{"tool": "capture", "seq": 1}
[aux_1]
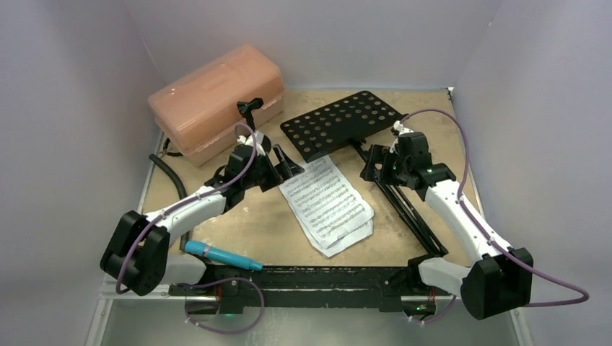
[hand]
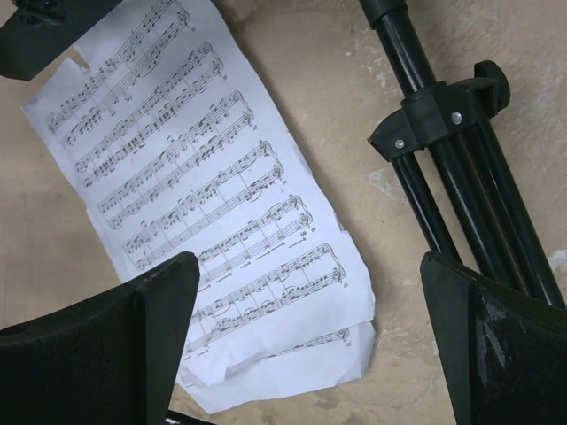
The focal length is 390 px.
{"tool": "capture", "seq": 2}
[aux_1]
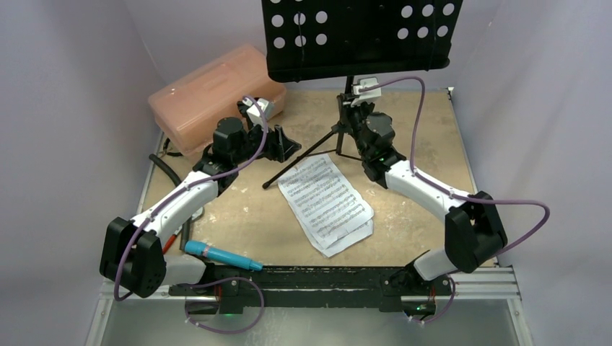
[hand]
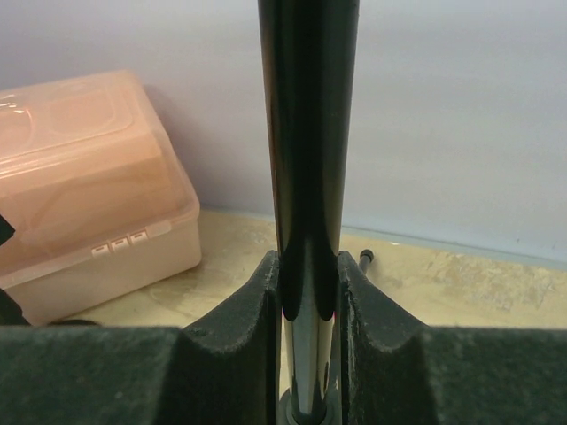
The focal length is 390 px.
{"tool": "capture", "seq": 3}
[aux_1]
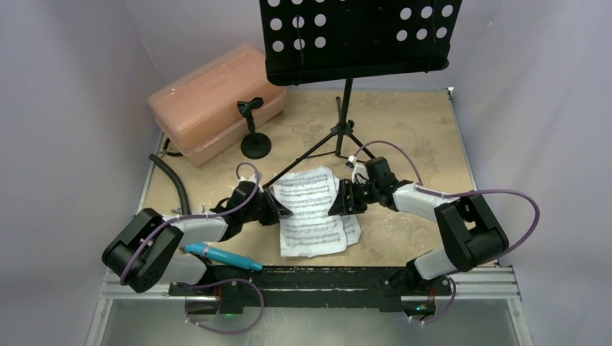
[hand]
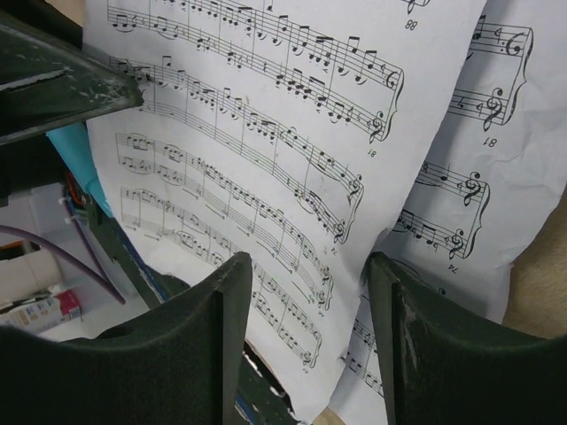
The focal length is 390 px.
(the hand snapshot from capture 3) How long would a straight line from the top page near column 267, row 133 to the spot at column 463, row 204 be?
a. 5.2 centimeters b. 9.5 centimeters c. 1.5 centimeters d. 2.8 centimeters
b
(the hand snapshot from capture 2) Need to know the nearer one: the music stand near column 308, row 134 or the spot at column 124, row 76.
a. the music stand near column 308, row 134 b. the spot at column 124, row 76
a
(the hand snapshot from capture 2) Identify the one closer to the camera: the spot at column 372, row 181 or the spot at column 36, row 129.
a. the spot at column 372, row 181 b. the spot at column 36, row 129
b
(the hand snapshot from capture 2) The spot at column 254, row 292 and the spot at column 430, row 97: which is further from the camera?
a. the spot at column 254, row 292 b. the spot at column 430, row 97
b
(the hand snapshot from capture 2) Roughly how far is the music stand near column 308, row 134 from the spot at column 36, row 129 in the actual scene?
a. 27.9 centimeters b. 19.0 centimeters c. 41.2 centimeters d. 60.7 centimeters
c
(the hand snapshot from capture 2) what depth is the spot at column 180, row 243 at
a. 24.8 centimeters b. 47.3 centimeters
b
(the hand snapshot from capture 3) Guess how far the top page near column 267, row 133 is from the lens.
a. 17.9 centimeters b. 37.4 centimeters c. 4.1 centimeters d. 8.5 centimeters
a
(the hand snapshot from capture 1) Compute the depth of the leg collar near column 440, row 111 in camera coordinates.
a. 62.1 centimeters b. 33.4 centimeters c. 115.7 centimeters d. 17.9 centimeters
d
